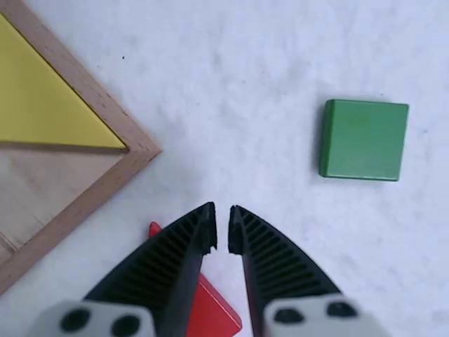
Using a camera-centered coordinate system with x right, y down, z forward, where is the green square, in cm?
(5.8, -1.6, 14.0)
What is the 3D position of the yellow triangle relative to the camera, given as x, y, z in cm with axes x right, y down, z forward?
(-7.9, -2.4, 13.3)
